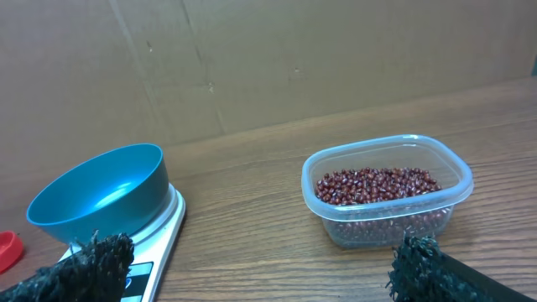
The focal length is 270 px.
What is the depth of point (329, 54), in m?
0.556
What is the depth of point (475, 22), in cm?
51.5
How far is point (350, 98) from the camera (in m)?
0.597
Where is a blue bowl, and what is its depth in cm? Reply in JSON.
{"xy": [112, 189], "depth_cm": 42.6}
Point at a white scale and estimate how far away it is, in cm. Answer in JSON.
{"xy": [153, 239], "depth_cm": 34.4}
